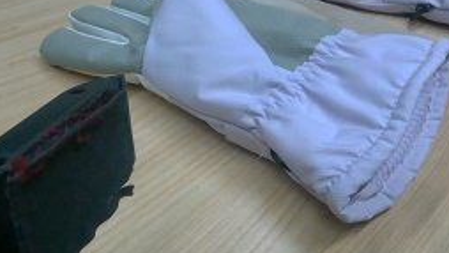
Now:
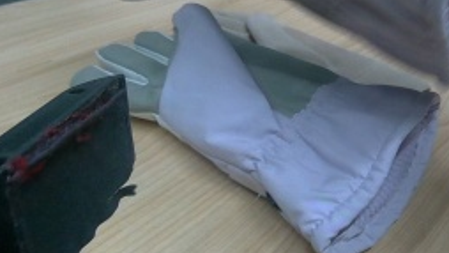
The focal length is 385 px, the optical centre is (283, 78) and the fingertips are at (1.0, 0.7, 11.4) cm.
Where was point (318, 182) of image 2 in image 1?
[331, 135]
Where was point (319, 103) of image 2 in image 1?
[323, 54]
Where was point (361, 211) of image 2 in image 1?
[380, 165]
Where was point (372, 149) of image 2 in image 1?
[389, 97]
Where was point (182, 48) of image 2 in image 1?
[167, 3]
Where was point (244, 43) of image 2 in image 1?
out of view
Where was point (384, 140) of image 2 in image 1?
[403, 86]
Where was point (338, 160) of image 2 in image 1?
[351, 111]
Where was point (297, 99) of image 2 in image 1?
[299, 52]
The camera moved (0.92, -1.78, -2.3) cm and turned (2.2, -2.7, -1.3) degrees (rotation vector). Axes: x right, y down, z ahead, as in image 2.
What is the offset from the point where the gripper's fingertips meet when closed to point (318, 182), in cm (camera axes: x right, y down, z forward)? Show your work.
Match in image 1: (331, 135)
Lens distortion: small
With the camera's turn undone = (331, 135) rotated by (-2.2, 2.7, 1.3) degrees = (348, 152)
Shift in x = 348 - 318 = 30 px
Pixels from centre = 348 - 283 = 65 px
Depth = (focal length × move right - pixels from centre × move ahead) / shift = (385 × 0.92 - 65 × (-2.3)) / 30 = (354.2 - (-149.5)) / 30 = 503.7 / 30 = 16.8 cm
Right of the camera = (x - centre x) × depth / focal length = (318 - 283) × 16.8 / 385 = 1.5 cm
Down from the camera = (y - centre y) × depth / focal length = (182 - 78) × 16.8 / 385 = 4.5 cm
From the fingertips = (right, down, depth) - fingertips = (1.5, 4.5, 16.8) - (1.0, 0.7, 11.4) = (0.5, 3.8, 5.4) cm
Is that point where the fingertips would close? no
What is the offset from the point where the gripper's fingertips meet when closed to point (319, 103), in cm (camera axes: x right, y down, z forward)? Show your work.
Match in image 1: (323, 54)
Lens distortion: small
With the camera's turn undone = (323, 54) rotated by (-2.2, 2.7, 1.3) degrees = (342, 70)
Shift in y = 70 - 103 = -33 px
Pixels from centre = 70 - 78 = -8 px
Depth = (focal length × move down - pixels from centre × move ahead) / shift = (385 × (-1.78) - (-8) × (-2.3)) / (-33) = (-685.3 - 18.4) / (-33) = -703.7 / (-33) = 21.3 cm
Right of the camera = (x - centre x) × depth / focal length = (319 - 283) × 21.3 / 385 = 2.0 cm
Down from the camera = (y - centre y) × depth / focal length = (103 - 78) × 21.3 / 385 = 1.4 cm
From the fingertips = (right, down, depth) - fingertips = (2.0, 1.4, 21.3) - (1.0, 0.7, 11.4) = (1.0, 0.7, 9.9) cm
Is that point where the fingertips would close? no
